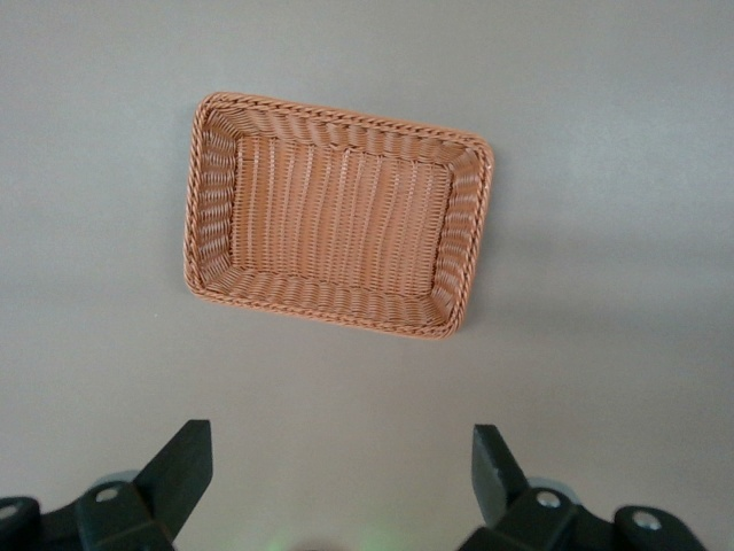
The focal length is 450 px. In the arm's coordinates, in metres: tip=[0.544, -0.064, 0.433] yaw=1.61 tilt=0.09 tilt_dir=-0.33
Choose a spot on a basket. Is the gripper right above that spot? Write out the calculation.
Basket: pixel (329, 215)
Spot straight below the gripper: (373, 270)
Gap right in the image ≈ -0.055 m
Gap up in the image ≈ 0.073 m
Image right, in the arm's axes = (cos(yaw), sin(yaw)) = (cos(1.61), sin(1.61)) = (-0.039, 0.999)
Image up, in the arm's axes = (-sin(yaw), cos(yaw)) = (-0.999, -0.039)
Move = gap right * image right + gap up * image up = -0.055 * (-0.039, 0.999) + 0.073 * (-0.999, -0.039) = (-0.071, -0.058) m
New position = tip + move = (0.544, -0.064) + (-0.071, -0.058) = (0.473, -0.122) m
Length of the move = sqrt((-0.071)^2 + (-0.058)^2) = 0.092 m
Lined up (within 0.02 m)? 0.092 >= 0.02, so no
